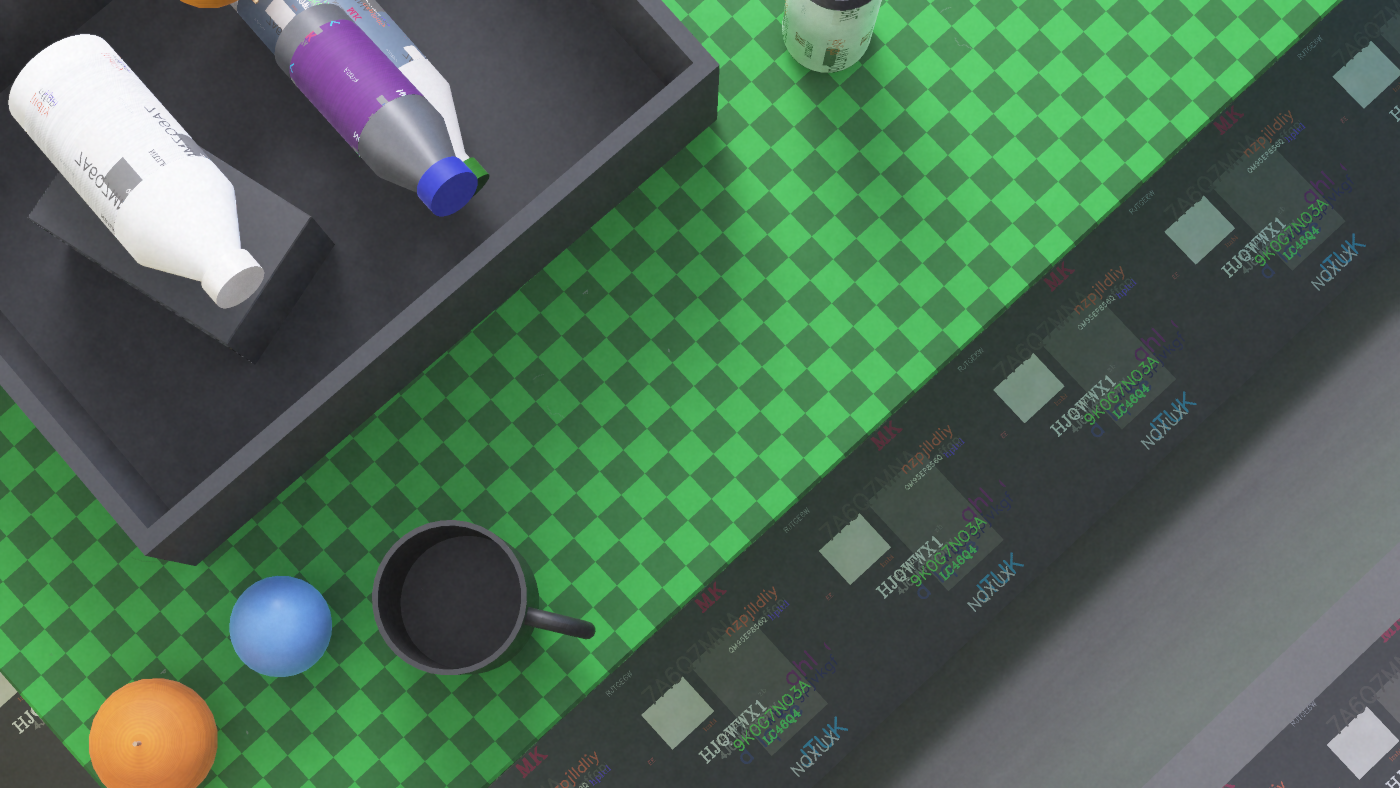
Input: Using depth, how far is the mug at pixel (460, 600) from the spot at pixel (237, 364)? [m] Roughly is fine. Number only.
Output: 0.2
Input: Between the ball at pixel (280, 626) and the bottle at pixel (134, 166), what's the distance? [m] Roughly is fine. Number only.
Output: 0.3
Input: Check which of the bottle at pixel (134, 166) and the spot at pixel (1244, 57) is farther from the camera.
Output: spot at pixel (1244, 57)
